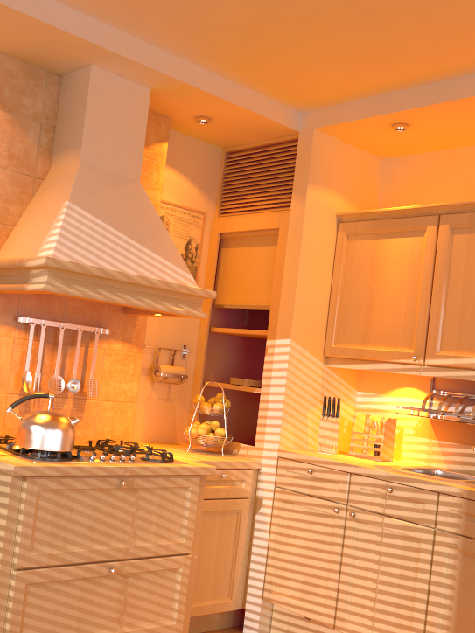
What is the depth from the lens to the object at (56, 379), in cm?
364.2
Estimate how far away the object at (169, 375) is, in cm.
423.6
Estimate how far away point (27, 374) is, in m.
3.520
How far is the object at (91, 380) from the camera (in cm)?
377.0
